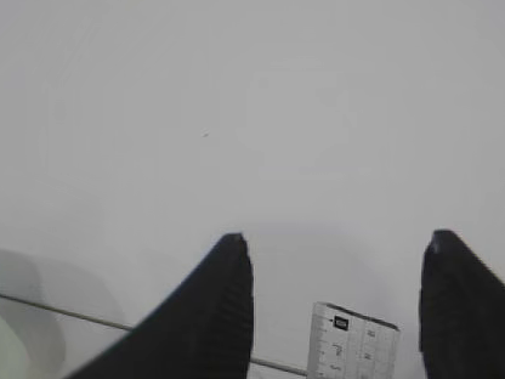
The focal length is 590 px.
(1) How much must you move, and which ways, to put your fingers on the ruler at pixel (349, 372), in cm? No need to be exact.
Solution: 1 centimetre to the right, 10 centimetres down, 6 centimetres forward
